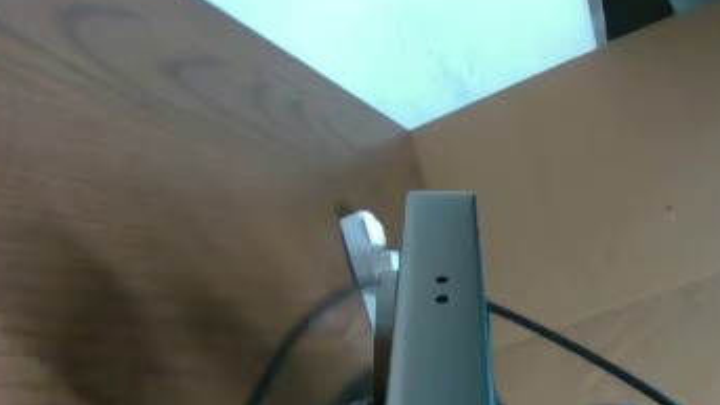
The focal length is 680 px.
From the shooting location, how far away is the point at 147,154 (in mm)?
504

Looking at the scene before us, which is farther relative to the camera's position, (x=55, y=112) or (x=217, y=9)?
(x=217, y=9)

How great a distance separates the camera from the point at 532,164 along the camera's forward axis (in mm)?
1074

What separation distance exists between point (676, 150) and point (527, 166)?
0.231m

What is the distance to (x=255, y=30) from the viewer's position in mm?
750

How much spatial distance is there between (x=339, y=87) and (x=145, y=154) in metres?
0.480

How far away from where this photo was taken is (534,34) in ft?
3.100

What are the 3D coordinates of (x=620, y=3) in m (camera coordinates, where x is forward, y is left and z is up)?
(1.074, -0.429, 0.329)

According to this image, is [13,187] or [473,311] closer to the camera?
[473,311]

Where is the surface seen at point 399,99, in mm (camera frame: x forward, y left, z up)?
(1049, -64, 158)

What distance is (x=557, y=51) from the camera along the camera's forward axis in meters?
1.026

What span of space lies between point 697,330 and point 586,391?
0.601 feet

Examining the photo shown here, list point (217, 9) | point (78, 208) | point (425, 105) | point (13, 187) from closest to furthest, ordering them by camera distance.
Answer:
point (13, 187)
point (78, 208)
point (217, 9)
point (425, 105)

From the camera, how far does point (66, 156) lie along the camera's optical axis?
0.428 meters

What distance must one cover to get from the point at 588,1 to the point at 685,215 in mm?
348

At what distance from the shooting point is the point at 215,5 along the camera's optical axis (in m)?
0.690

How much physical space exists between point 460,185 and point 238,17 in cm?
52.6

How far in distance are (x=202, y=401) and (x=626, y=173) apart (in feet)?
2.537

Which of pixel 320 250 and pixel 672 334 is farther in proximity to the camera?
pixel 672 334

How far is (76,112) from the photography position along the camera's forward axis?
0.452 m

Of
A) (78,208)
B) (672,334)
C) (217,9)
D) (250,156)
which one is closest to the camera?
(78,208)

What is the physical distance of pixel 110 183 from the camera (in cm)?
45.5

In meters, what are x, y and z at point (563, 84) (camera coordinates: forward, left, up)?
(1.077, -0.332, 0.191)
